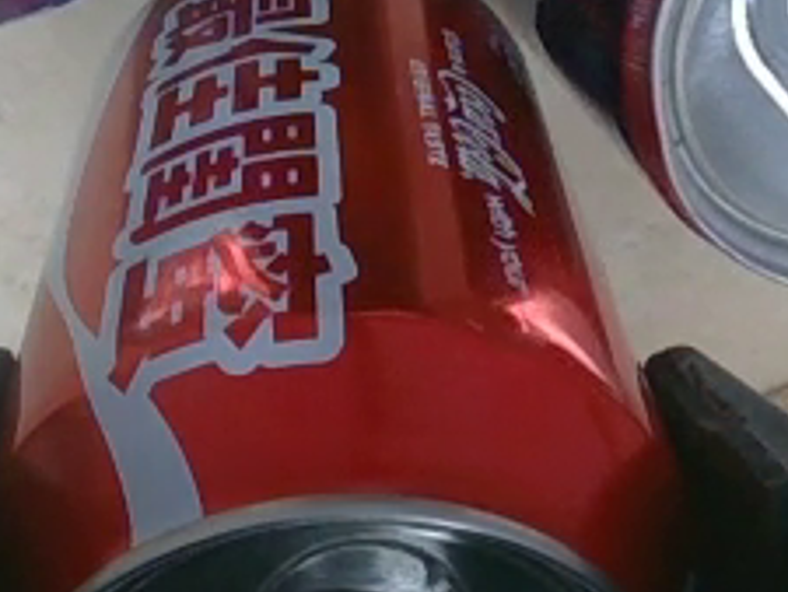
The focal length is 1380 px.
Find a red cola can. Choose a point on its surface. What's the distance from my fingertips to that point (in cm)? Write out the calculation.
Where the fingertips would meet: pixel (338, 371), depth ≈ 15.0 cm
Red cola can: pixel (337, 506), depth ≈ 9.6 cm
Ahead = object depth − fingertip depth = 9.6 − 15.0 = -5.4 cm
Right of the fingertips ≈ 0.0 cm
Down from the fingertips ≈ 0.4 cm
Total distance = √(ahead² + right² + down²) = √((-5.4)² + 0.0² + 0.4²) = 5.4 cm
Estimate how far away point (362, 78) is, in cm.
14.2
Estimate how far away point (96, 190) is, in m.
0.139
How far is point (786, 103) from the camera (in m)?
0.139
